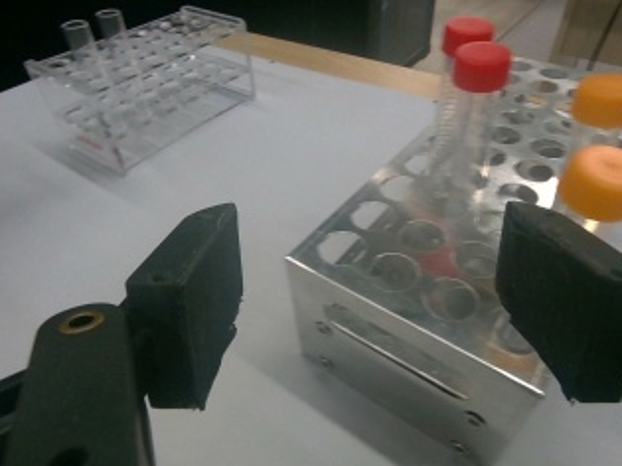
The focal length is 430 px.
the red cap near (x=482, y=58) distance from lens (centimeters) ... 15.5
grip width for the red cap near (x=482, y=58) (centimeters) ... 2.0
